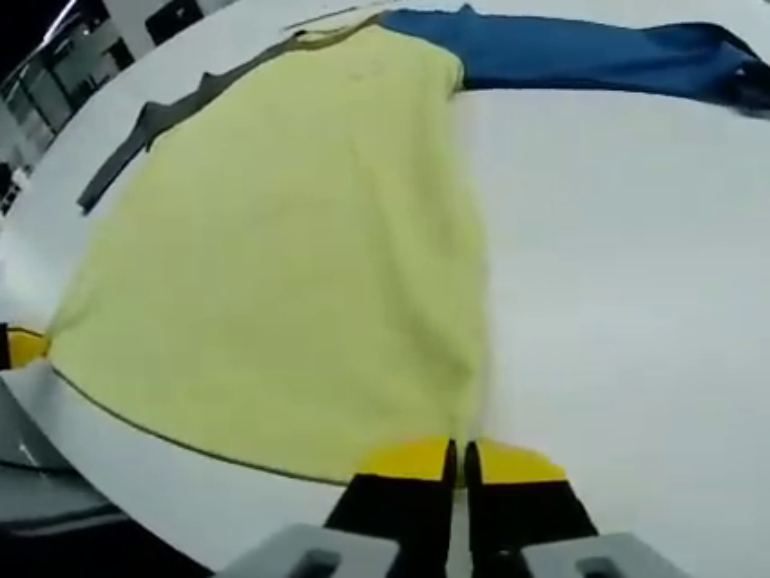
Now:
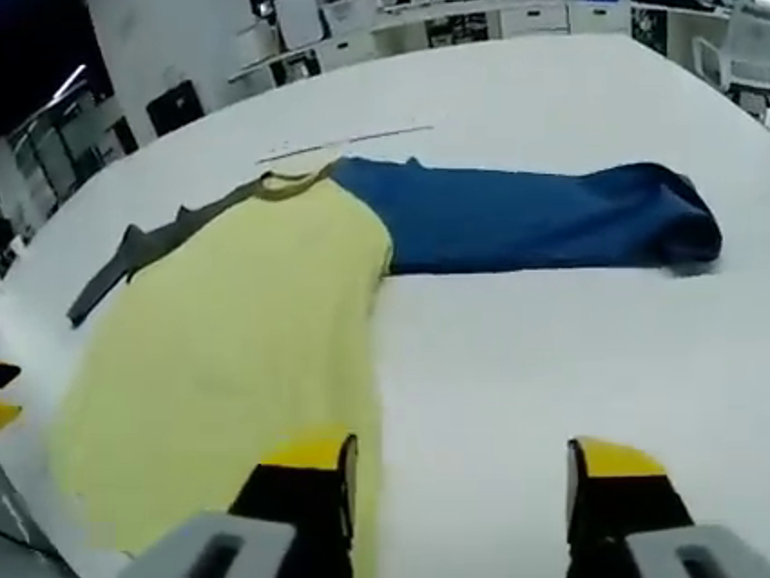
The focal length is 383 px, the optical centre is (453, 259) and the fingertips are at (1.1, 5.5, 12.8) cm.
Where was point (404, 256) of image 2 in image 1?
[476, 74]
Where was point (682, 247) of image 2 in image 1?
[747, 89]
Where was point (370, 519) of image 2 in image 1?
[480, 335]
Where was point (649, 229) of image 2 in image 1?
[713, 72]
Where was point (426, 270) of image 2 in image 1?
[499, 86]
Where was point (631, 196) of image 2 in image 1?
[693, 48]
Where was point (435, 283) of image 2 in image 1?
[509, 97]
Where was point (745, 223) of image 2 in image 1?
out of view
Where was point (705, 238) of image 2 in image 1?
[767, 85]
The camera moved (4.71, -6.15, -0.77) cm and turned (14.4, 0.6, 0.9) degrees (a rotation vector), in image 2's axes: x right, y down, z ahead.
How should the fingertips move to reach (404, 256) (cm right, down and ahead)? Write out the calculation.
Same point in image 1: (476, 74)
Lens distortion: too large to triangulate
Estimated depth ≈ 27.8 cm
Right of the camera = (x - centre x) * depth / focal length = (404 - 453) * 27.8 / 383 = -3.6 cm
Down from the camera = (y - centre y) * depth / focal length = (256 - 259) * 27.8 / 383 = -0.2 cm
Offset = (right, down, depth) - fingertips = (-3.6, -0.2, 27.8) - (1.1, 5.5, 12.8) = (-4.7, -5.7, 15.0) cm
If I closed now, would that point be between the fingertips? no
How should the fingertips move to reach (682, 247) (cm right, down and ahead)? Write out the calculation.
Same point in image 1: (747, 89)
Lens distortion: too large to triangulate
Estimated depth ≈ 22.1 cm
Right of the camera ≈ 15.1 cm
Down from the camera ≈ -0.8 cm
Offset = (right, down, depth) - fingertips = (15.1, -0.8, 22.1) - (1.1, 5.5, 12.8) = (14.0, -6.3, 9.3) cm
If I closed now, would that point be between the fingertips? no
